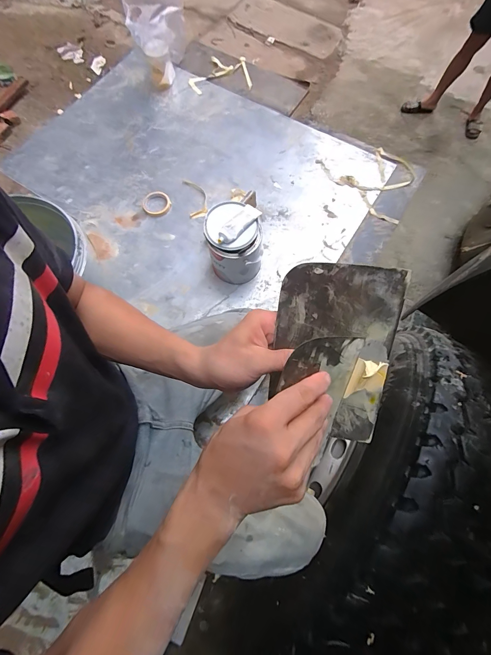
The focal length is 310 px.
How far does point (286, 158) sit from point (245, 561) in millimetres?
1164

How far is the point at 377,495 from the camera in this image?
1.939 ft

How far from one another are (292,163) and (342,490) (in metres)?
1.03

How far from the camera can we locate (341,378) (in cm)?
31.1

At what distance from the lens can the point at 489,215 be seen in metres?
1.60

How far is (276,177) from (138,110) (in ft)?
1.84

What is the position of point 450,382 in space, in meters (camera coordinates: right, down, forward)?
(0.438, 0.117, 0.654)

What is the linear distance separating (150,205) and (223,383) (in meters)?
0.93

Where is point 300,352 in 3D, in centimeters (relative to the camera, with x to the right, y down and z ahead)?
(4.7, 2.1, 26.1)

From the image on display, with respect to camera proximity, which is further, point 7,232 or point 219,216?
point 219,216

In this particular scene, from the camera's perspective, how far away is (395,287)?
11.25 inches

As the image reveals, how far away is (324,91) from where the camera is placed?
216.4cm

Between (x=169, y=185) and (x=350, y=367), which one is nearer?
(x=350, y=367)

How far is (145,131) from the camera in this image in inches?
43.35

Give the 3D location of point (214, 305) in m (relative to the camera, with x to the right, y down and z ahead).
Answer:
(-0.094, -0.068, 0.930)

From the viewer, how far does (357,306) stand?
296 mm

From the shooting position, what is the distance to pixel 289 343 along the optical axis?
1.058ft

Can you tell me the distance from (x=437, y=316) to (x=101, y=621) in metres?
1.25

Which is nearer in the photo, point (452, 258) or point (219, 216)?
point (219, 216)

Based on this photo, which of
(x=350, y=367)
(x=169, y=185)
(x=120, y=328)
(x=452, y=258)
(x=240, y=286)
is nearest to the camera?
(x=350, y=367)

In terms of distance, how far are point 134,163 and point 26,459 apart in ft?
3.66

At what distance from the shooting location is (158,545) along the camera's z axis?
0.25 metres

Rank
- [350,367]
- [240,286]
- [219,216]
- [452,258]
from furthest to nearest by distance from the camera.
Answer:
[452,258] > [240,286] > [219,216] > [350,367]
